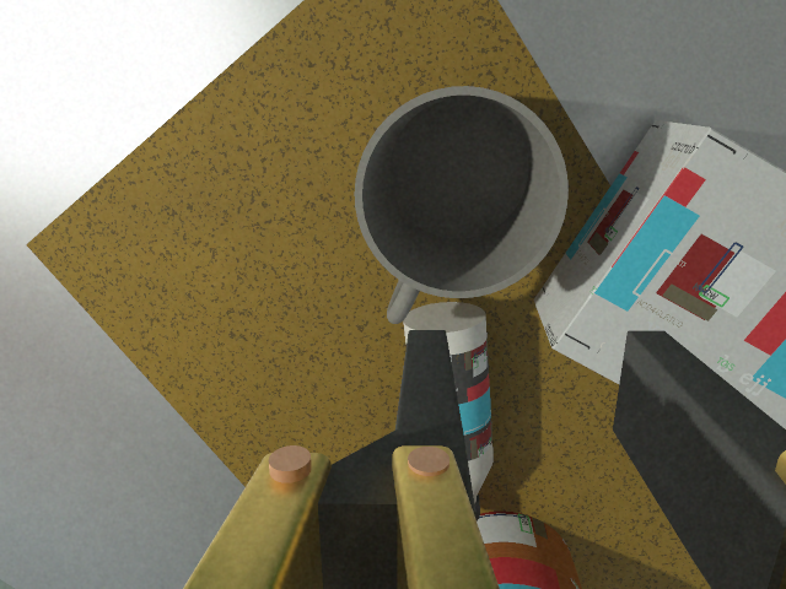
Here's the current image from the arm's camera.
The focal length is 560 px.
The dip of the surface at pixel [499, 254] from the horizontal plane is 89°.
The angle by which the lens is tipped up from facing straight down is 21°.
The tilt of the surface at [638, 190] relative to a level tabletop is 90°.
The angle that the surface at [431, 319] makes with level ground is 90°.
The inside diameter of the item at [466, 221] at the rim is 9 centimeters.
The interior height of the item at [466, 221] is 10 centimeters.
